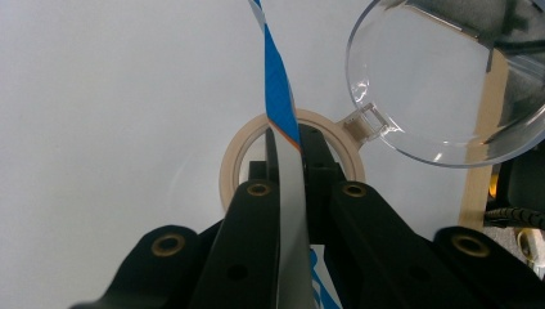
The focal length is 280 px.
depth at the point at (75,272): 20.2 centimeters
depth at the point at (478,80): 30.3 centimeters
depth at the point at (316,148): 10.2 centimeters
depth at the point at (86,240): 20.8 centimeters
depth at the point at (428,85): 28.9 centimeters
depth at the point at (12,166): 20.8 centimeters
